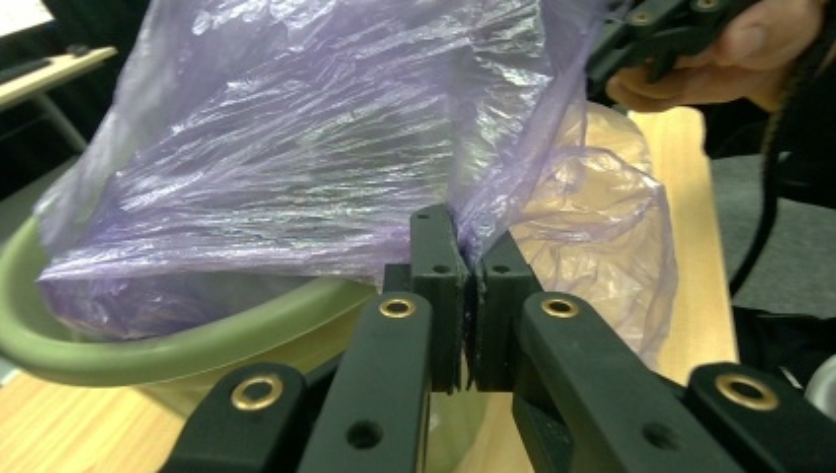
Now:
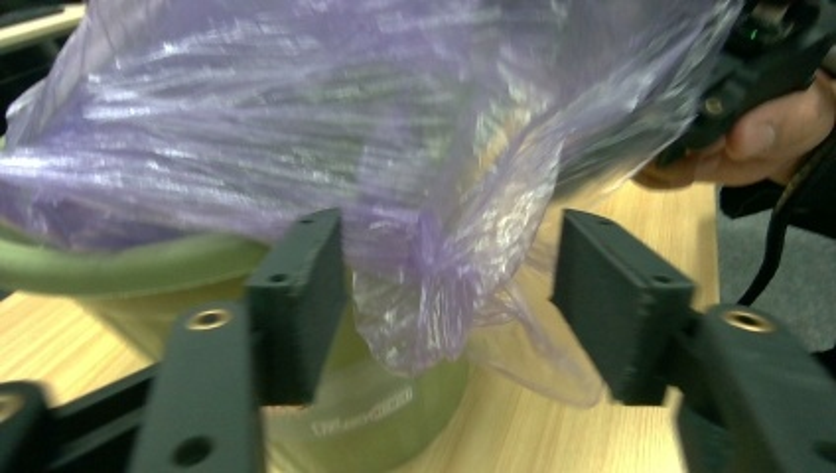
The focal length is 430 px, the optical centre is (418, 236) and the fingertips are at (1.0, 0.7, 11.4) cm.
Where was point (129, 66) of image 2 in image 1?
[147, 154]
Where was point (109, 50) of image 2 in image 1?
[130, 141]
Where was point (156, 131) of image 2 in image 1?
[185, 205]
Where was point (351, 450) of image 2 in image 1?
out of view
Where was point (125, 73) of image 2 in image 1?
[145, 162]
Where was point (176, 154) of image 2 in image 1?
[207, 222]
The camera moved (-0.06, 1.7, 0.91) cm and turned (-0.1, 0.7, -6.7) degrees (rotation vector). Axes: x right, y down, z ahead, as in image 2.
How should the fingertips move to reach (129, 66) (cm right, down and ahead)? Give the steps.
In image 1: (147, 154)
Lens distortion: small
Corrected for the turn = (147, 154) rotated by (0.1, -0.7, 6.7) degrees = (151, 121)
Disparity in y = 121 - 66 = 55 px
Pixels from centre = 121 - 236 = -115 px
Depth = (focal length · move down - pixels from centre · move ahead) / disparity = (430 · 1.7 - (-115) · 0.91) / 55 = (731 - (-104.65)) / 55 = 835.65 / 55 = 15.2 cm
Right of the camera ≈ -10.4 cm
Down from the camera ≈ -6.1 cm
Offset = (right, down, depth) - fingertips = (-10.4, -6.1, 15.2) - (1.0, 0.7, 11.4) = (-11.4, -6.8, 3.8) cm
Between the fingers? no
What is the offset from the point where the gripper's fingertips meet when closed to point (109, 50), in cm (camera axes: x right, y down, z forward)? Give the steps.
In image 1: (130, 141)
Lens distortion: small
Corrected for the turn = (130, 141) rotated by (0.1, -0.7, 6.7) degrees = (135, 106)
Disparity in y = 106 - 50 = 56 px
Pixels from centre = 106 - 236 = -130 px
Depth = (focal length · move down - pixels from centre · move ahead) / disparity = (430 · 1.7 - (-130) · 0.91) / 56 = (731 - (-118.3)) / 56 = 849.3 / 56 = 15.2 cm
Right of the camera ≈ -11.1 cm
Down from the camera ≈ -6.7 cm
Offset = (right, down, depth) - fingertips = (-11.1, -6.7, 15.2) - (1.0, 0.7, 11.4) = (-12.1, -7.4, 3.8) cm
Between the fingers? no
